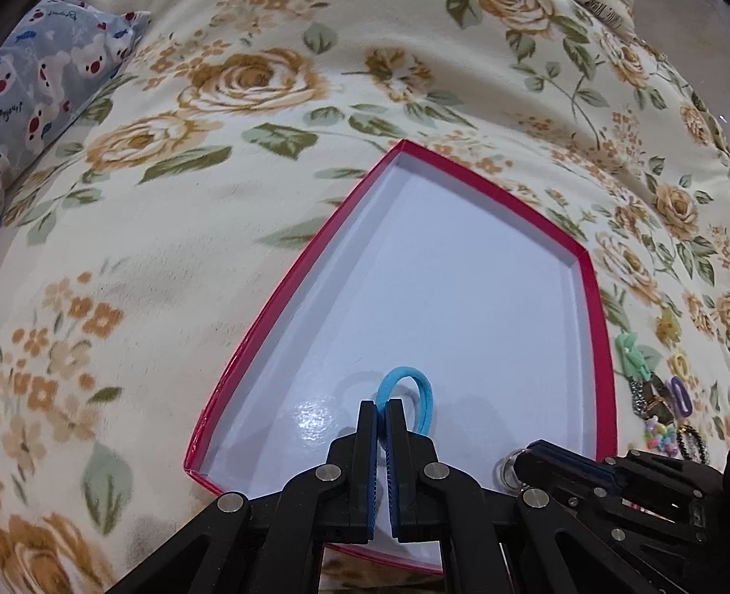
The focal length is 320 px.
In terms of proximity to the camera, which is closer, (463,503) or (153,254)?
(463,503)

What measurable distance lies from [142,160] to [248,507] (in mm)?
326

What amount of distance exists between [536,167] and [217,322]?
435 mm

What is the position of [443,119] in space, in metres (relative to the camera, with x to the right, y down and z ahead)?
(0.105, -0.249, 0.383)

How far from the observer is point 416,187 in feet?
0.853

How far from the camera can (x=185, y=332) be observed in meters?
0.157

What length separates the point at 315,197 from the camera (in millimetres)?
240

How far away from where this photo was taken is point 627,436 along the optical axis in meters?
0.170

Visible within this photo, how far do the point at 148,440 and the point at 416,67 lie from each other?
483 mm

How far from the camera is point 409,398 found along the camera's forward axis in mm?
152

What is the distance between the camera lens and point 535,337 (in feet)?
0.668

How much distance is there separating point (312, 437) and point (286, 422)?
0.013m

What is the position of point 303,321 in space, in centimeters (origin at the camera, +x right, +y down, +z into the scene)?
(-3.1, 1.2, 15.9)

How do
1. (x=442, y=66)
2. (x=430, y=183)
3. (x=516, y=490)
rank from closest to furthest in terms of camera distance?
1. (x=516, y=490)
2. (x=430, y=183)
3. (x=442, y=66)

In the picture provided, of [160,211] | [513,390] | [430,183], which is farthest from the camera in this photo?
[430,183]

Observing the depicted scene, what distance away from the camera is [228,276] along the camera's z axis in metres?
0.179

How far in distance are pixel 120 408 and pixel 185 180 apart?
0.628 feet

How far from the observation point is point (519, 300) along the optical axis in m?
0.220

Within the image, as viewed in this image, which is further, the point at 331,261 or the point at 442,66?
the point at 442,66

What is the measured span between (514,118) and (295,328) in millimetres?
476

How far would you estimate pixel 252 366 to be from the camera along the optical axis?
13.4 cm

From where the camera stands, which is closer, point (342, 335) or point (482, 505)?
point (482, 505)

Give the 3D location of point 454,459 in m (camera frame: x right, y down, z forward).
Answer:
(0.045, 0.080, 0.139)
